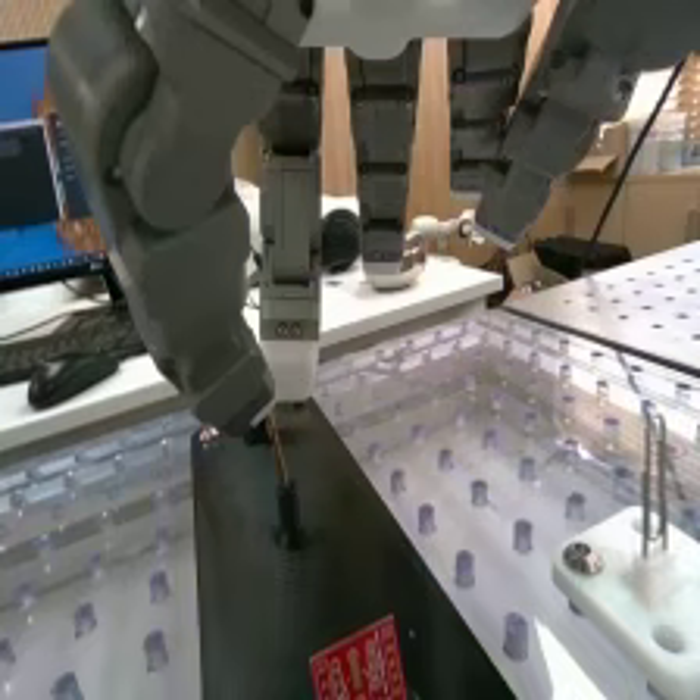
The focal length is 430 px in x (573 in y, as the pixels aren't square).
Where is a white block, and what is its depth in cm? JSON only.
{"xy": [632, 601], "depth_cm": 11.1}
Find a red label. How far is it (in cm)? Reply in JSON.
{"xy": [360, 664], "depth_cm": 9.2}
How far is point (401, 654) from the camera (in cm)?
10.9
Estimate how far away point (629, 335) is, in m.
0.272
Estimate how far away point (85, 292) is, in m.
1.065
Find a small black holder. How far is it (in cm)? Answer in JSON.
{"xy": [292, 520], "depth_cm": 14.9}
